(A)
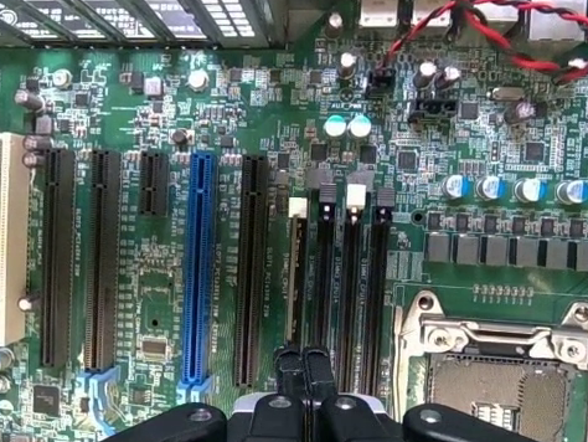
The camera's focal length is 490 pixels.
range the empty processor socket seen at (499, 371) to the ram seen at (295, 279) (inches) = 3
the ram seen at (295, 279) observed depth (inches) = 7
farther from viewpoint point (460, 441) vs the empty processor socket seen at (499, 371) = empty processor socket seen at (499, 371)
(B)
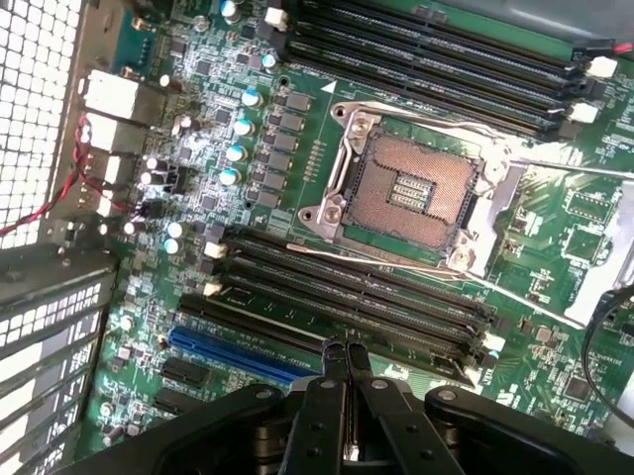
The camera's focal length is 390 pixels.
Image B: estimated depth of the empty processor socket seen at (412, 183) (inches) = 8
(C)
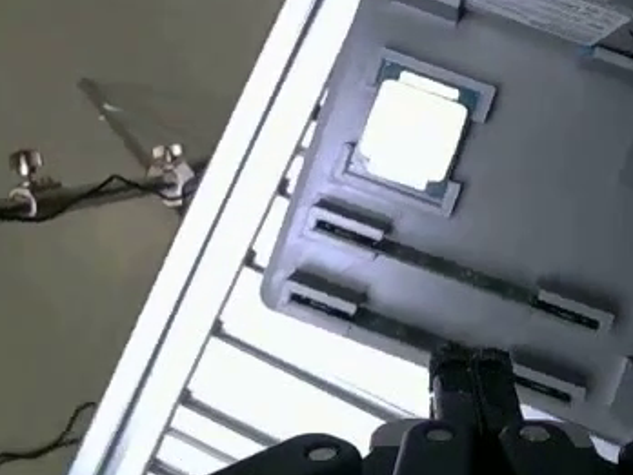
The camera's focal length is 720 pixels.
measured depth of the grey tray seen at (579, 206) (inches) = 13
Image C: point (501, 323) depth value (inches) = 13
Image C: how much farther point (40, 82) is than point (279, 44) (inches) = 36
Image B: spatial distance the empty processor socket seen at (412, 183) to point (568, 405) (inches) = 6
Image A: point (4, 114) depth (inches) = 8
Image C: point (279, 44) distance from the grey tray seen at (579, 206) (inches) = 6
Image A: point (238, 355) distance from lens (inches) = 7
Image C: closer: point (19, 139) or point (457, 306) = point (457, 306)
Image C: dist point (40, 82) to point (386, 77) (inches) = 42
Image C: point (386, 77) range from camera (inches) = 13
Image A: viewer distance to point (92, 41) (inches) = 8
